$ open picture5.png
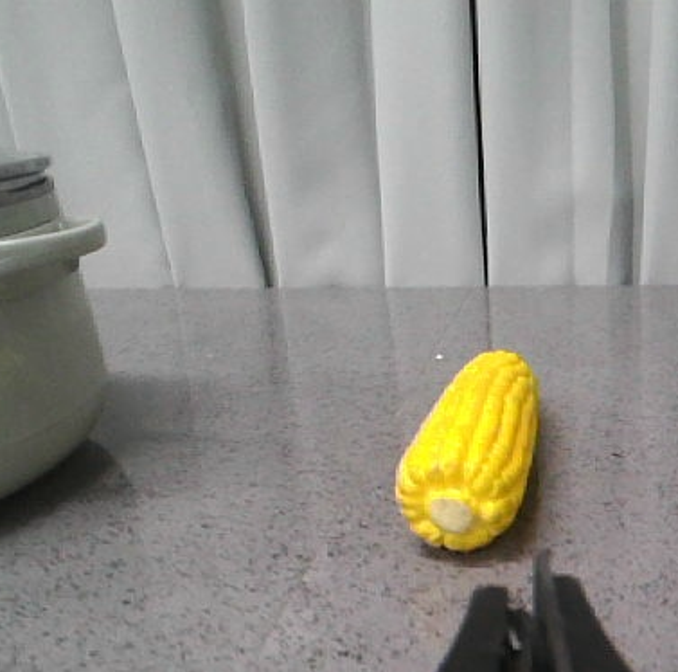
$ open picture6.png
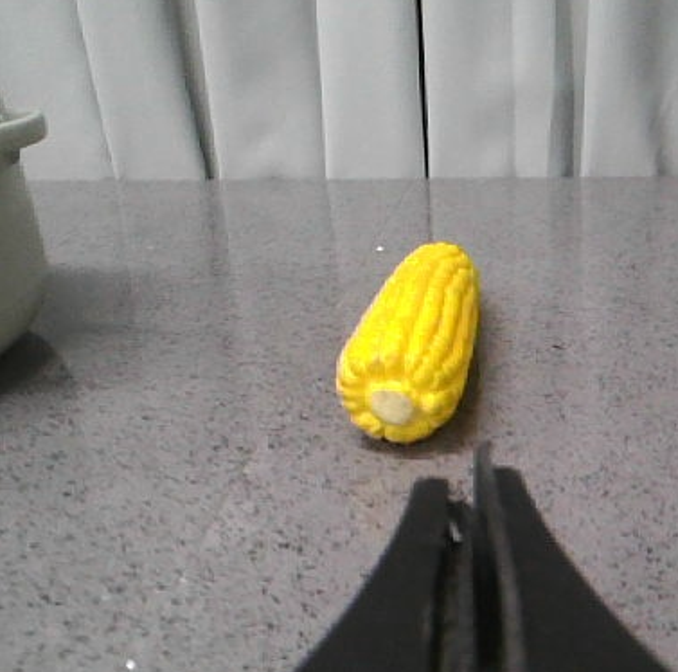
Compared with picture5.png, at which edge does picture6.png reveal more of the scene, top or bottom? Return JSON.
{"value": "bottom"}
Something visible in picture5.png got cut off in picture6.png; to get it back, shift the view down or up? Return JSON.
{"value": "up"}
